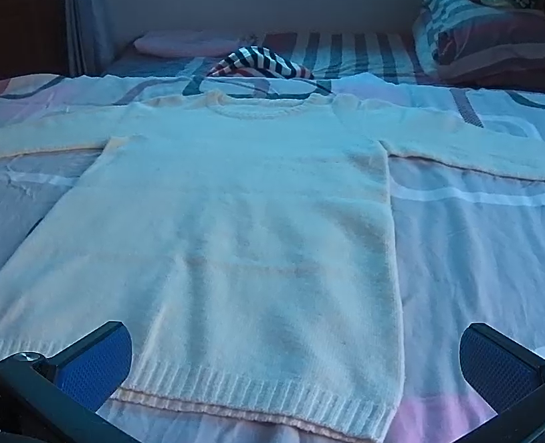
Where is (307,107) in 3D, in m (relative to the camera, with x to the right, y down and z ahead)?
(0.051, -0.169, 0.724)

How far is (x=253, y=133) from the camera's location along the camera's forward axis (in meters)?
0.66

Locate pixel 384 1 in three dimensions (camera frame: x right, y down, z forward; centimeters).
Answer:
(49.6, -99.2, 204.7)

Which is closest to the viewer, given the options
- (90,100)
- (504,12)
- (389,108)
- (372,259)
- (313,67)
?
(372,259)

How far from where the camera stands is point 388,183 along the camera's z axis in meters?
0.53

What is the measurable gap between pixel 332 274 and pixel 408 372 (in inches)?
4.50

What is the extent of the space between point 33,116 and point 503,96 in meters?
0.80

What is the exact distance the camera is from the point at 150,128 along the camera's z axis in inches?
27.08

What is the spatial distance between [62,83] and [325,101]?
535 mm

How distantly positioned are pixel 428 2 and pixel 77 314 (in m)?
1.93

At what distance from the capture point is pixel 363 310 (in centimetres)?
37.8

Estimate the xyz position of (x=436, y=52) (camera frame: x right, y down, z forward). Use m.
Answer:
(0.561, -0.581, 1.580)

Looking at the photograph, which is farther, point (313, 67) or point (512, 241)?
point (313, 67)

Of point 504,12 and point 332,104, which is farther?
point 504,12

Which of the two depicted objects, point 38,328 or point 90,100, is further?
point 90,100

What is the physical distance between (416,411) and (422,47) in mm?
1728

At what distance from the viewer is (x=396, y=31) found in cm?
211.3

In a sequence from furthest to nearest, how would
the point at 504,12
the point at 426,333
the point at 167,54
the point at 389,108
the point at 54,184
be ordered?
1. the point at 167,54
2. the point at 504,12
3. the point at 389,108
4. the point at 54,184
5. the point at 426,333

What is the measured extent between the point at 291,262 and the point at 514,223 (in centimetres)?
23.6

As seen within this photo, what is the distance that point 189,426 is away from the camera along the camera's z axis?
0.30 metres

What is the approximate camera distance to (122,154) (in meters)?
0.62

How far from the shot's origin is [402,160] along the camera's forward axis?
0.58 metres

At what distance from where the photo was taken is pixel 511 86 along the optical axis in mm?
1489
